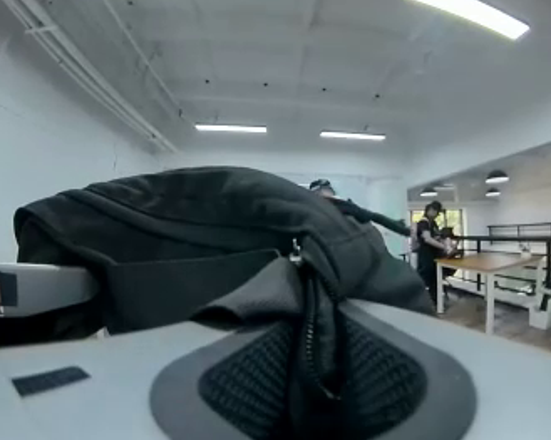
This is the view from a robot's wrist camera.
the spot at [399, 141] further from lens than the spot at [136, 139] Answer: Yes.
From where this photo was taken, how far away is the spot at [463, 44] (metres)? Answer: 2.34 metres.
Estimate the distance between the camera and the spot at [374, 203]. [metres] Answer: 5.43 metres.
